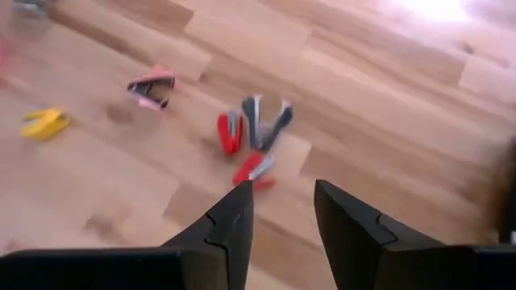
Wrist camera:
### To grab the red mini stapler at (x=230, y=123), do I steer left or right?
Left.

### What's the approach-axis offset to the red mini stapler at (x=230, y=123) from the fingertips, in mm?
164 mm.

